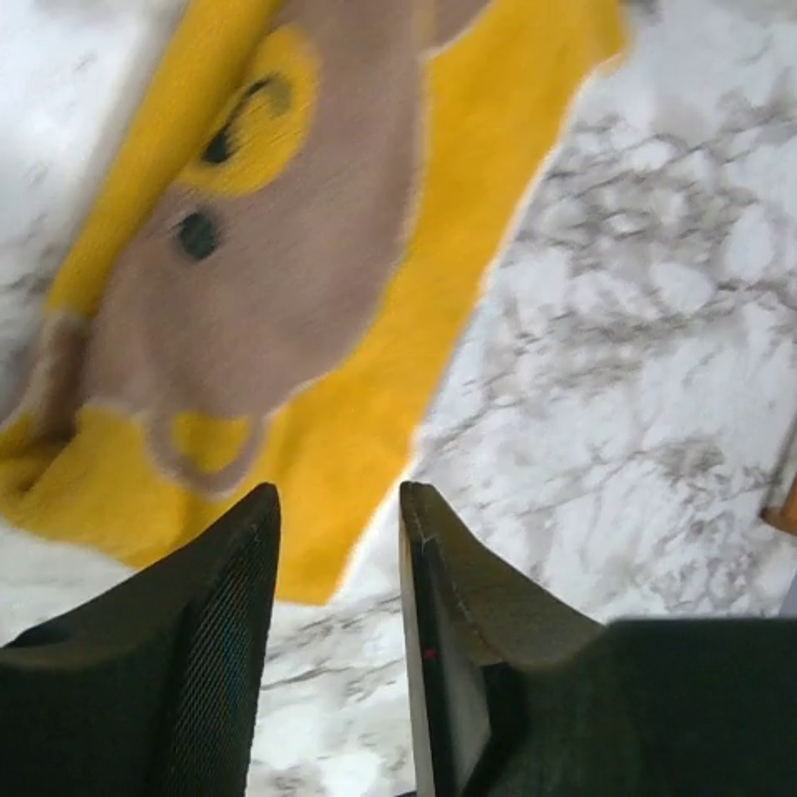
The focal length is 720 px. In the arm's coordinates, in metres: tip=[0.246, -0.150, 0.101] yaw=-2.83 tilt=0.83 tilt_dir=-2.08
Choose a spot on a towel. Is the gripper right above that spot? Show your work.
Towel: at (339, 141)
Spot straight below the gripper: (216, 425)
Error right in the image ~ 0.035 m
Error up in the image ~ 0.070 m
Image right, in the arm's axes = (cos(yaw), sin(yaw)) = (cos(-2.83), sin(-2.83)) = (-0.952, -0.307)
Image up, in the arm's axes = (-sin(yaw), cos(yaw)) = (0.307, -0.952)
Move = error right * image right + error up * image up = 0.035 * (-0.952, -0.307) + 0.070 * (0.307, -0.952) = (-0.012, -0.077) m
Target = tip + move = (0.246, -0.150) + (-0.012, -0.077) = (0.234, -0.227) m
Distance to move = sqrt((-0.012)**2 + (-0.077)**2) = 0.078 m
Lined up (within 0.02 m)? 0.078 >= 0.02, so no
